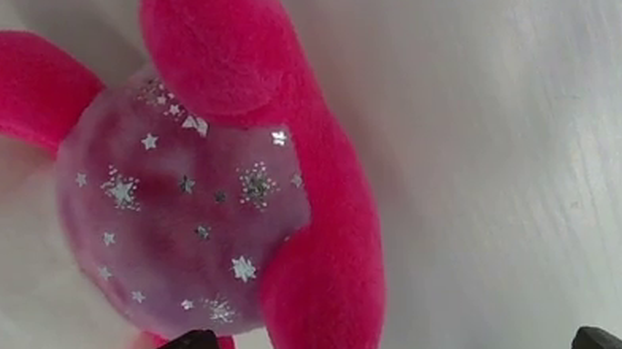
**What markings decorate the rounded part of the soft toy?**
Silver stars and clusters of dots

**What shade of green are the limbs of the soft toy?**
They're not green; they're bright pink.

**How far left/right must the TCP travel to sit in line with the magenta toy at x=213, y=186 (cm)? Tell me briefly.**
4.7 centimetres to the left.

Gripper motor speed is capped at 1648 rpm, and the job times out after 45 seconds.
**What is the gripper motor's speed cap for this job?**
The gripper motor speed is capped at 1648 rpm.

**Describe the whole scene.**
A bright pink plush toy with a rounded, shiny purplish-pink section lies on a pale, whitish surface. The surface to the right is mostly empty, with faint streaks and soft reflections. Dark tips, likely from the gripper, show at the bottom edge and the lower right corner.

